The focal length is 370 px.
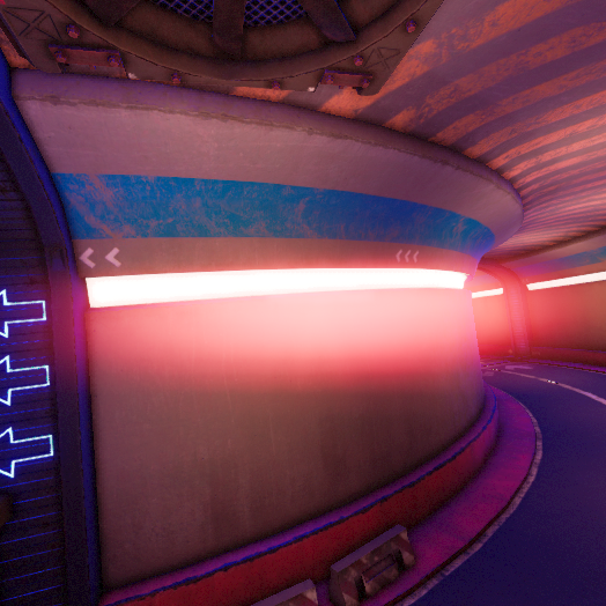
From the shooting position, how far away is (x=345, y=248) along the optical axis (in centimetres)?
1145

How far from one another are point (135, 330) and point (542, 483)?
15068 millimetres

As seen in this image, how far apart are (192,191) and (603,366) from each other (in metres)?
38.8

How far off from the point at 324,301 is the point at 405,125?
17.5 feet

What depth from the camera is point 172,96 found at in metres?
6.85

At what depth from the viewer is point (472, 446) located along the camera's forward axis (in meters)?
15.0

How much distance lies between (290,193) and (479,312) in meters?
46.8

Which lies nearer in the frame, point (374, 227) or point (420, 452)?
point (374, 227)

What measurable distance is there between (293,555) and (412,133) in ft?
37.3

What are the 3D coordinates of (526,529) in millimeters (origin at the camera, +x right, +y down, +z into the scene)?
(6777, 6814, 11202)

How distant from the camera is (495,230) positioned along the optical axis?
18364mm

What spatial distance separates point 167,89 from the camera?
6.82 metres

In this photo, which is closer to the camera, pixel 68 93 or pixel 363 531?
pixel 68 93

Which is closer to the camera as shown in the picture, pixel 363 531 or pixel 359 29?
pixel 359 29

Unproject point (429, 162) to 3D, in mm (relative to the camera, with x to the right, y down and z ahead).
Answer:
(3580, -3980, 10245)

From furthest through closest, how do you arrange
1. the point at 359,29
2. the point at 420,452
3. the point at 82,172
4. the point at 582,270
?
the point at 582,270 → the point at 420,452 → the point at 82,172 → the point at 359,29

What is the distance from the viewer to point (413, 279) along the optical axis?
14929mm

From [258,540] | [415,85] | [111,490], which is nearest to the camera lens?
[415,85]

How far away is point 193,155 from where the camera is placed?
7.80 m

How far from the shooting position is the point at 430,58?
7365 millimetres

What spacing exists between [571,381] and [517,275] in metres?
15.9

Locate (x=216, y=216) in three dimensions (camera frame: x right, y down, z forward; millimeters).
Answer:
(-2137, -2163, 9223)

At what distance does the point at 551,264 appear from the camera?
36.5 metres
